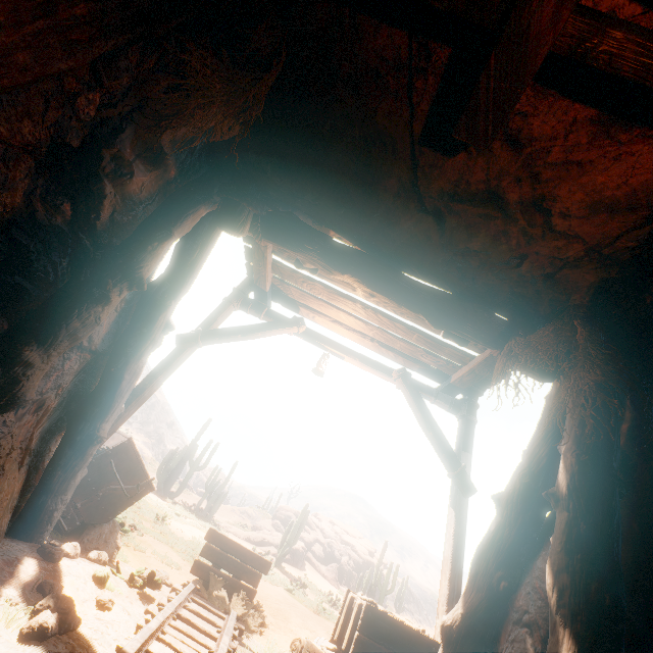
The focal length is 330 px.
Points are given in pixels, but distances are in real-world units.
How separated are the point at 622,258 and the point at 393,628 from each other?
15.2 ft

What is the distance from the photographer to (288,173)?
11.2ft

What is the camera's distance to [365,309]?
5.20m

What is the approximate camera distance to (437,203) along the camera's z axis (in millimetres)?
3053

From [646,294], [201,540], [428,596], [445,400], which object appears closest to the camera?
[646,294]

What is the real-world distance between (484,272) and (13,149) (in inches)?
155

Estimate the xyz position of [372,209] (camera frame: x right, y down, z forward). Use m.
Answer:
(0.48, -1.21, 3.37)

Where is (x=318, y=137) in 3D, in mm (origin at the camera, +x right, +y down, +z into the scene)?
(-72, -1768, 3051)

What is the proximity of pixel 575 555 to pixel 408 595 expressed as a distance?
49799 mm

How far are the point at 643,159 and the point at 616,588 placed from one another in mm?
2950

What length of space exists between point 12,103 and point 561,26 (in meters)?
3.18

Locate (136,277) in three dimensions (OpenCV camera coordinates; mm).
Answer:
(-1821, -474, 3125)

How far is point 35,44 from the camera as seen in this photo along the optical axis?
4.65 ft

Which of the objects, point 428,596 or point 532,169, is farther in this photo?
point 428,596

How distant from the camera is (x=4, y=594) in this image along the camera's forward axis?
2514mm

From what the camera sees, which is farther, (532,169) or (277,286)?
(277,286)

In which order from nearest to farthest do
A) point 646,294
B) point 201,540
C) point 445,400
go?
point 646,294, point 445,400, point 201,540

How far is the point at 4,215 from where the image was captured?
2.31m

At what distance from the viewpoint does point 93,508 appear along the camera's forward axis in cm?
474

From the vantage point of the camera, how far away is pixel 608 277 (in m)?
2.86

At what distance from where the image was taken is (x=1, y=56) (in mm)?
1348

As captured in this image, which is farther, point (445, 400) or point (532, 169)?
point (445, 400)

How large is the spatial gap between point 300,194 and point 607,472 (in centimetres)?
378
